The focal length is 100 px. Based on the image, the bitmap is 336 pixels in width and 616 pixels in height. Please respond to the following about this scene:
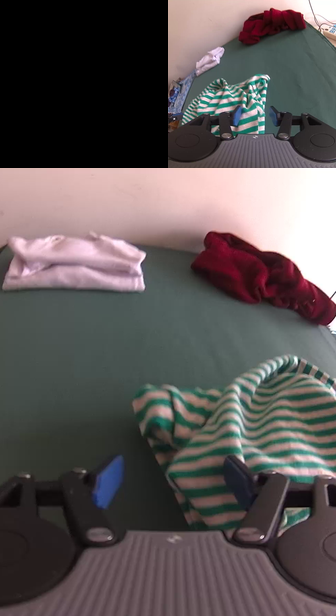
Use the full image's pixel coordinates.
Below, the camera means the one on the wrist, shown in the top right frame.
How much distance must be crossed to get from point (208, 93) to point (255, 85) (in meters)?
0.12

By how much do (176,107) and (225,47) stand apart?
0.63 metres

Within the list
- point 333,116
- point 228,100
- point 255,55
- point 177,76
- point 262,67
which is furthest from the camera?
point 177,76

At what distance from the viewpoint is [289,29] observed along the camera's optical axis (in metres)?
0.35

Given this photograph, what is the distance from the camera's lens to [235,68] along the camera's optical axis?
38.3 centimetres

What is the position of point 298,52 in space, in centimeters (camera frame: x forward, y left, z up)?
(25.9, -14.2, 9.6)

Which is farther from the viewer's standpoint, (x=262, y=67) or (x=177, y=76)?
(x=177, y=76)

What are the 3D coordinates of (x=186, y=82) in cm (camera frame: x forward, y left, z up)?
(74.6, 61.0, 1.1)

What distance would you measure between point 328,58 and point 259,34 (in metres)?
0.31

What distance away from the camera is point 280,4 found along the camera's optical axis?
43.0 centimetres

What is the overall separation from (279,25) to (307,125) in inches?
16.83

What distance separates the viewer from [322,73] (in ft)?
0.61

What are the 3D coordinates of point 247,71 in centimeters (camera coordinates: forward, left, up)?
(33.6, 1.7, 4.5)

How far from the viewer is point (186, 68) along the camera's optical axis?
89.5 centimetres

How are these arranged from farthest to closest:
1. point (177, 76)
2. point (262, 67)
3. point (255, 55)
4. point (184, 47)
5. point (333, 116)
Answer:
point (177, 76) → point (184, 47) → point (255, 55) → point (262, 67) → point (333, 116)

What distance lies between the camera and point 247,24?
46.3cm

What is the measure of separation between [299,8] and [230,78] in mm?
613

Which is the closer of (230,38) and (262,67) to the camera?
(262,67)

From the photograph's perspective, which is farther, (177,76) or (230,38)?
(177,76)

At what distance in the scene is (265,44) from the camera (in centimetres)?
37.0

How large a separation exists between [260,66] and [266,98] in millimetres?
123

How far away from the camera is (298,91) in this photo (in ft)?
0.65

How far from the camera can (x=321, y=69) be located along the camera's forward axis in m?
0.19
